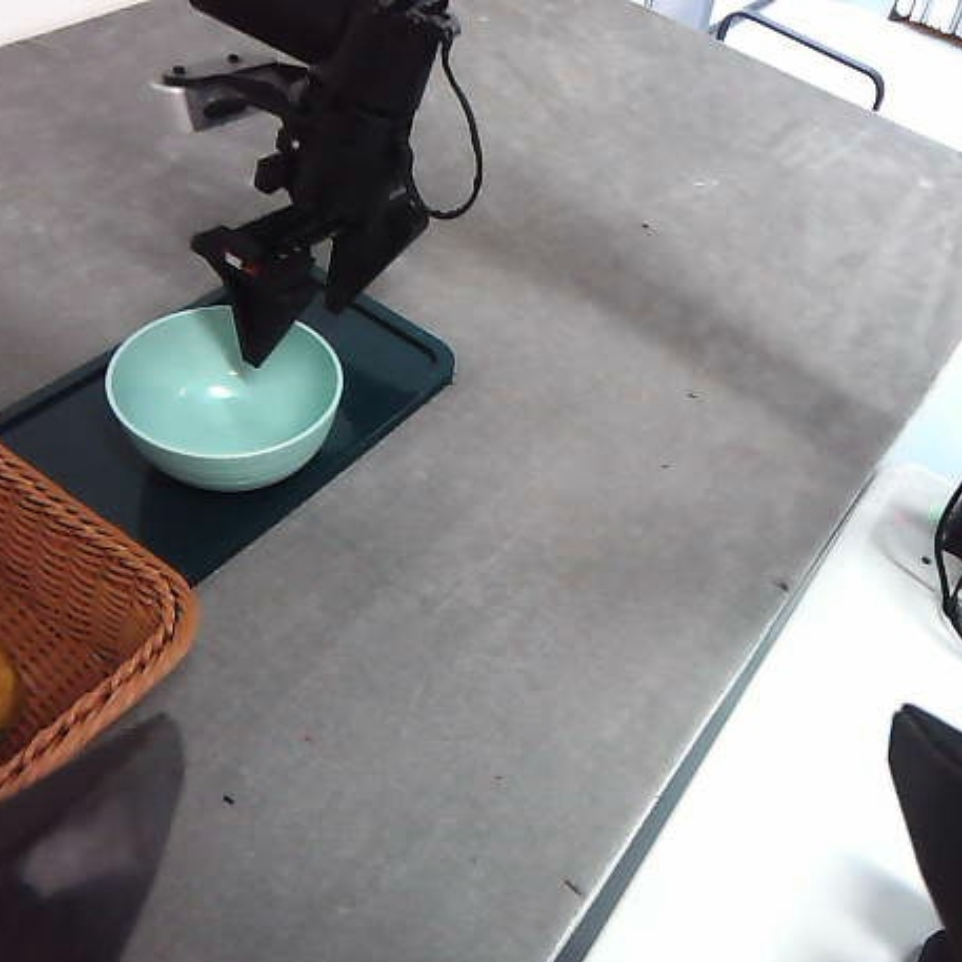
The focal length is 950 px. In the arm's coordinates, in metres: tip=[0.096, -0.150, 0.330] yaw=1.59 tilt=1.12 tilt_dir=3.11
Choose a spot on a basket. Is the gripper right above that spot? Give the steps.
Basket: at (91, 615)
Going straight down, the gripper lands: below the picture
Error right in the picture ≈ -0.182 m
Error up in the picture ≈ 0.209 m
Picture right, in the arm's axes = (cos(yaw), sin(yaw)) = (cos(1.59), sin(1.59)) = (-0.019, 1.000)
Picture up, in the arm's axes = (-sin(yaw), cos(yaw)) = (-1.000, -0.019)
Move = error right × picture right + error up × picture up = -0.182 × (-0.019, 1.000) + 0.209 × (-1.000, -0.019) = (-0.206, -0.186) m
Goal = tip + move = (0.096, -0.150) + (-0.206, -0.186) = (-0.110, -0.336) m
Length of the move = √((-0.206)² + (-0.186)²) = 0.278 m
Lined up (within 0.02 m)? 0.278 ≥ 0.02, so no
